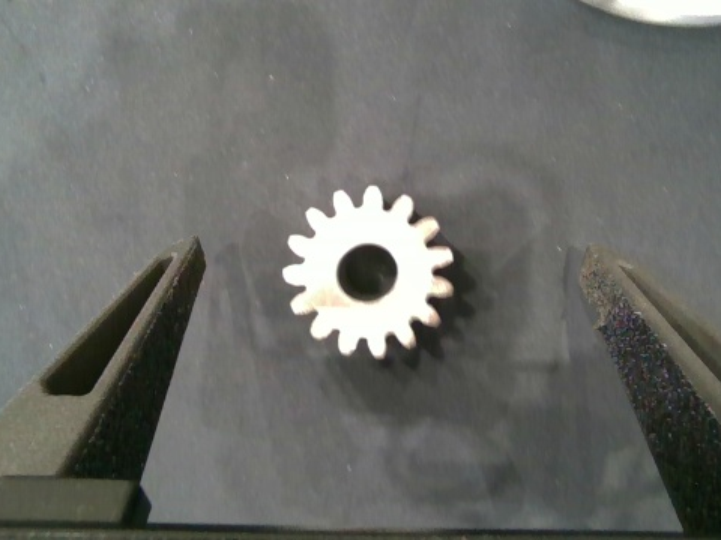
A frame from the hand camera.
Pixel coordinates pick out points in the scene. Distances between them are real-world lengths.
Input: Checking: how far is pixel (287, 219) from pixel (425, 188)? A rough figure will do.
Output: ~4 centimetres
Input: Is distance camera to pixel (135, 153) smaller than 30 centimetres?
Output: yep
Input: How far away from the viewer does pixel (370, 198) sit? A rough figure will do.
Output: ~12 centimetres
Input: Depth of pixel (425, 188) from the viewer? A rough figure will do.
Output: ~14 centimetres
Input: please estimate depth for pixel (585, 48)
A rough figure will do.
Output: ~14 centimetres
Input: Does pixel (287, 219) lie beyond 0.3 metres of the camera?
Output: nope
